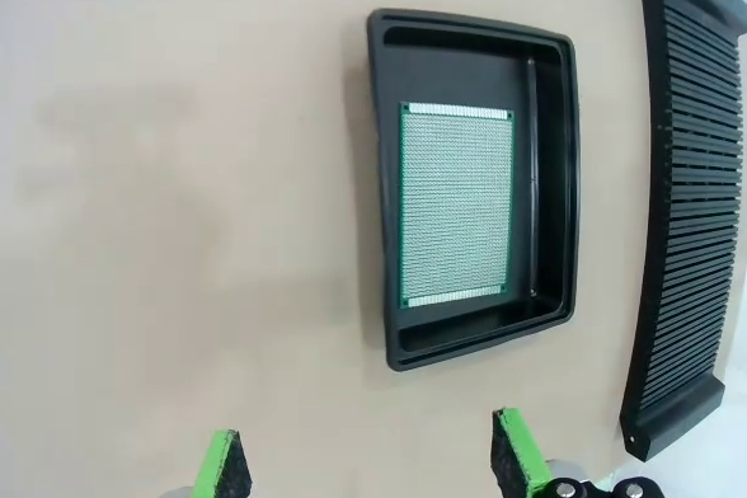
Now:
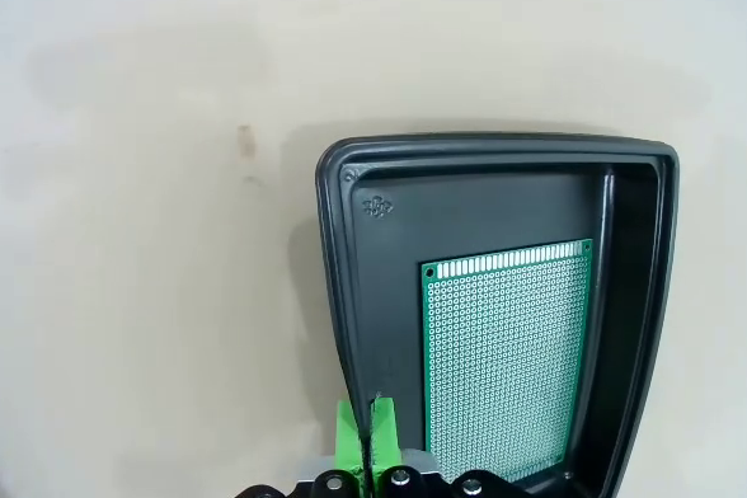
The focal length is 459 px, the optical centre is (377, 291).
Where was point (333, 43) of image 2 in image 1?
out of view
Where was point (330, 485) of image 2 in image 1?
on the gripper
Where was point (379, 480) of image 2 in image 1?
on the gripper
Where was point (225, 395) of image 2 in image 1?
out of view
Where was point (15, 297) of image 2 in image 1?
out of view
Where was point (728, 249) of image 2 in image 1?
[247, 124]
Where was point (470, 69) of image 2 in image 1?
out of view
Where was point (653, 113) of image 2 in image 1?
[73, 13]
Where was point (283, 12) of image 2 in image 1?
out of view
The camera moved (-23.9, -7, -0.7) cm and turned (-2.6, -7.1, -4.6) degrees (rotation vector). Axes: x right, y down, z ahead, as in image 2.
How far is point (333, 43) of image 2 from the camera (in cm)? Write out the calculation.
Same point in image 1: out of view, so can't triangulate
Depth ≈ 13.0 cm
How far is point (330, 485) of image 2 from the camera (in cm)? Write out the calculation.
Same point in image 1: it moves with the camera, so can't triangulate
Depth ≈ 10.3 cm
